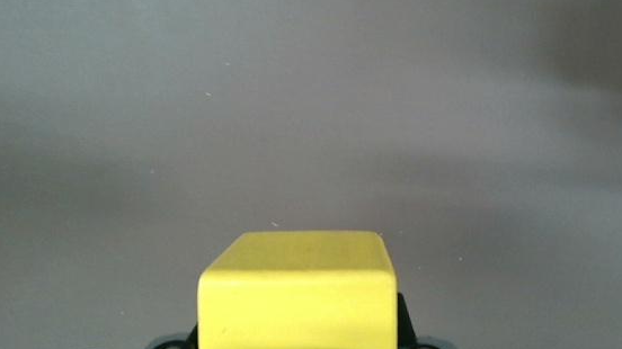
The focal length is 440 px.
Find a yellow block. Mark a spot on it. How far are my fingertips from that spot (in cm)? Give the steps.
Where the fingertips would meet: pixel (313, 315), depth ≈ 16.4 cm
Yellow block: pixel (298, 306), depth ≈ 10.6 cm
Ahead = object depth − fingertip depth = 10.6 − 16.4 = -5.8 cm
Right of the fingertips ≈ 0.0 cm
Down from the fingertips ≈ -2.3 cm
Total distance = √(ahead² + right² + down²) = √((-5.8)² + 0.0² + (-2.3)²) = 6.2 cm
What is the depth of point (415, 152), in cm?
43.7
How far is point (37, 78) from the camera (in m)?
0.407
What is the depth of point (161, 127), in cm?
42.1
